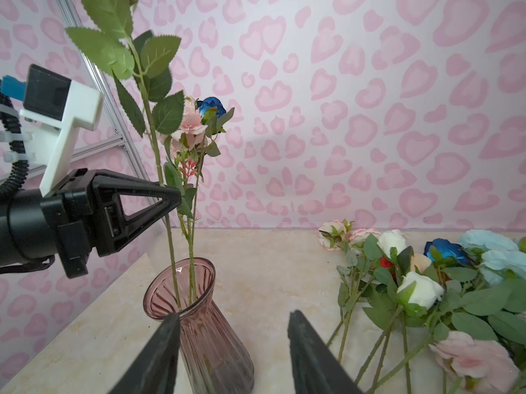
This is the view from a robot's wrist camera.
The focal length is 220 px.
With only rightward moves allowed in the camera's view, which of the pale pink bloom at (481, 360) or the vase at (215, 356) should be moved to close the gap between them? The vase
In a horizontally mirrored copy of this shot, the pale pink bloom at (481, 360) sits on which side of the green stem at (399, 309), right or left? Left
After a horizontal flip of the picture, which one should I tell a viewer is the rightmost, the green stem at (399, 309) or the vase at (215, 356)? The vase
